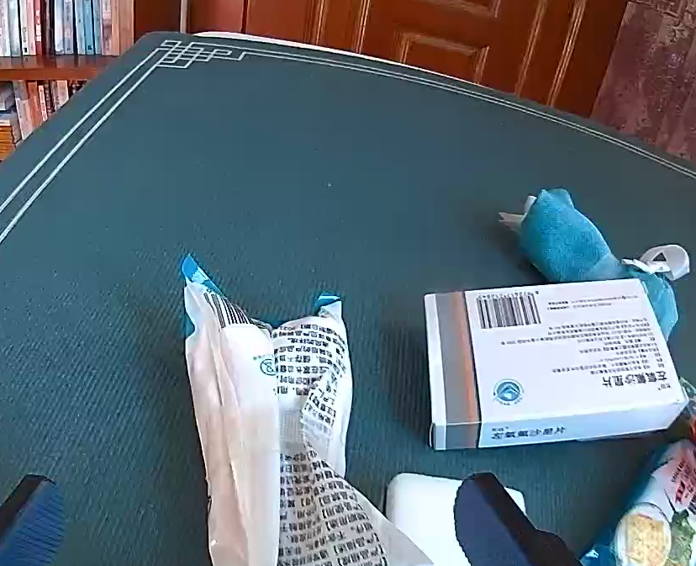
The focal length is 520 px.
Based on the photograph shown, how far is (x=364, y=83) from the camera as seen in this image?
0.439m

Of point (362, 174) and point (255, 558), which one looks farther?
point (362, 174)

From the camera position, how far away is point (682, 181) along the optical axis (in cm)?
47.7

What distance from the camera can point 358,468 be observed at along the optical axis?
0.177 m

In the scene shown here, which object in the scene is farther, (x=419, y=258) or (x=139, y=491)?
(x=419, y=258)

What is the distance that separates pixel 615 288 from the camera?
0.670ft

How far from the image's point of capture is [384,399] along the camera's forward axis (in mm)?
201

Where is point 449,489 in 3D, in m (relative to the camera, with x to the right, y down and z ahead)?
(0.032, 0.061, 0.146)

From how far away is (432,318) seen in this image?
0.209 metres

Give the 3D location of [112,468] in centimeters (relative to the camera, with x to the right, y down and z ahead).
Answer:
(-7.9, 6.3, 15.5)

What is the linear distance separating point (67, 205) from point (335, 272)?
15.0 cm

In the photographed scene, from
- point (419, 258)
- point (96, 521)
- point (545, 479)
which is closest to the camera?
point (96, 521)

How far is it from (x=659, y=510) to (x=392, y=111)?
339mm

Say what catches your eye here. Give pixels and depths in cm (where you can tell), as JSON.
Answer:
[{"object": "blue cloth", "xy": [569, 237], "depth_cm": 25.6}, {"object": "white block", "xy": [414, 499], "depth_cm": 14.2}, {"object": "white medicine box", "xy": [553, 365], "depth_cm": 18.3}, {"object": "teal table", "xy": [92, 264], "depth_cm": 22.2}, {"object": "white pouch", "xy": [293, 499]}]

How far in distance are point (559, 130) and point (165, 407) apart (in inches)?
17.43

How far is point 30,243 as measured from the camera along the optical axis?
0.224 m

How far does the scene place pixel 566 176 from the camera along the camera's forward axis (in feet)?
1.286
